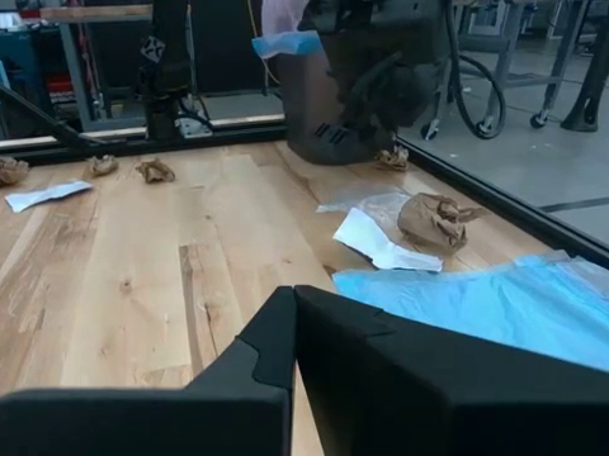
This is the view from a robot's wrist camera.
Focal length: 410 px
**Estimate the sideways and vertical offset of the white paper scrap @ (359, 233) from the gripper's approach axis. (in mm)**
Right: 97 mm and down: 93 mm.

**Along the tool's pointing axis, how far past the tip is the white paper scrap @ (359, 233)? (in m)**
0.294 m.

